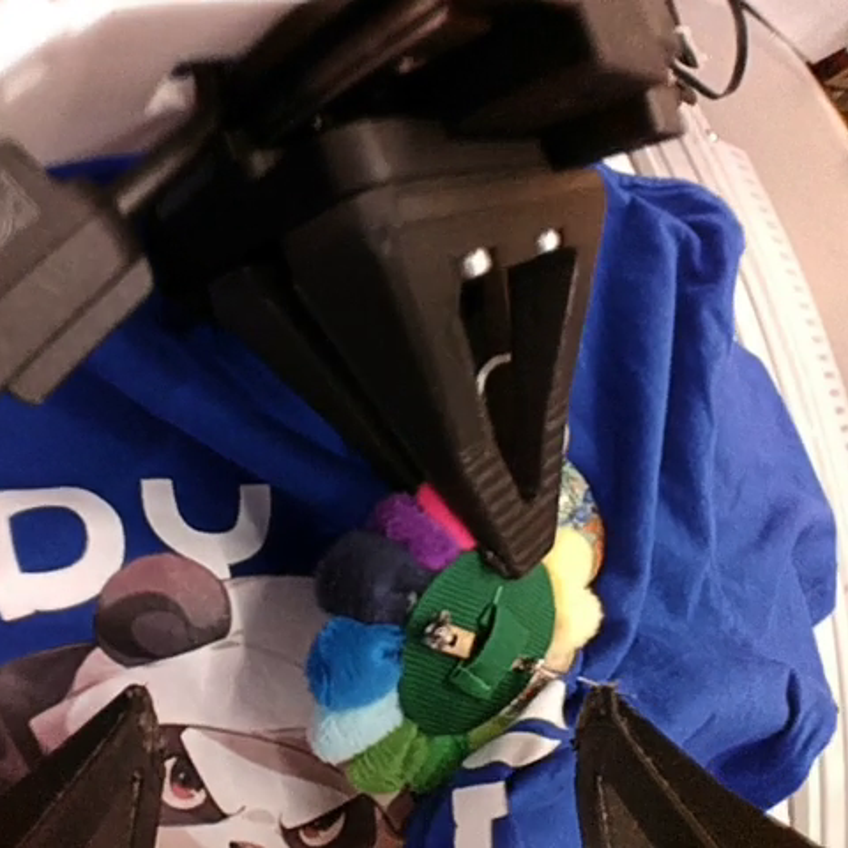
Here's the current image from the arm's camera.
<question>Is the claim 'the brooch seen at (446, 658) is nearer the camera than the clothing seen at (707, 442)' false?</question>
<answer>no</answer>
<question>Would the test x > width / 2 evaluate to true for the clothing seen at (707, 442)?</question>
<answer>yes</answer>
<question>If I slice the image with a vertical cut through the gripper, which piece, left or right, would contain the clothing seen at (707, 442)?</question>
<answer>right</answer>
